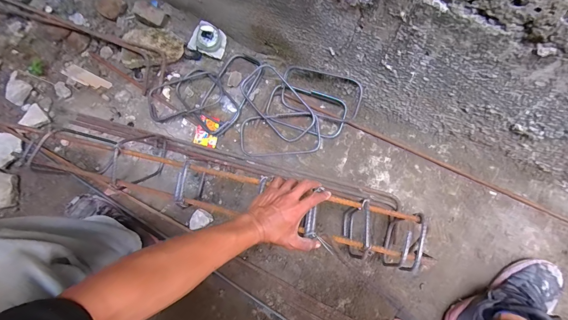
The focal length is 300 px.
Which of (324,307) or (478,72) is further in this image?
(324,307)

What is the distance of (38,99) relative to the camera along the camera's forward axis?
33.52 inches

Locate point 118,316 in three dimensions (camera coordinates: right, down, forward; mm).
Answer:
(-165, 156, 296)

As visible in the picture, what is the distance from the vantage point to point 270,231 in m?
0.51

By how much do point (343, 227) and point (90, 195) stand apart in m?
0.64

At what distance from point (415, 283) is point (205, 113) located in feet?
2.21

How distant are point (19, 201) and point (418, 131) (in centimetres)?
105.7

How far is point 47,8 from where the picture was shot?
0.85 metres

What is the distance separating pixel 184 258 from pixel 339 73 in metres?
0.55

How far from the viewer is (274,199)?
52.3 cm

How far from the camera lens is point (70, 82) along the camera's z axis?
2.782 feet

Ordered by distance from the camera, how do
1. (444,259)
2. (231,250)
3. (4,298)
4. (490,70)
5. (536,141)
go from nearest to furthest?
(4,298)
(231,250)
(490,70)
(536,141)
(444,259)

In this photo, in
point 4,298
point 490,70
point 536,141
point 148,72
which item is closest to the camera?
point 4,298

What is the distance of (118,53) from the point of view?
843 mm

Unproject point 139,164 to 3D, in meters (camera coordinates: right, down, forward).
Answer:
(-0.394, 0.013, 0.809)

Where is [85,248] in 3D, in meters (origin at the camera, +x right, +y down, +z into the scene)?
(-0.287, 0.128, 0.429)

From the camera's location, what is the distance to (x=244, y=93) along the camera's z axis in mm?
787

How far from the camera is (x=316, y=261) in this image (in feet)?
2.37

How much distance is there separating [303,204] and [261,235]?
0.285 ft

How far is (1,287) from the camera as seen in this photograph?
0.27 m

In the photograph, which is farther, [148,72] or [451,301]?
[148,72]

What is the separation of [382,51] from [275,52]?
30.3 cm

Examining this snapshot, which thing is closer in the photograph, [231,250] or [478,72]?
[231,250]
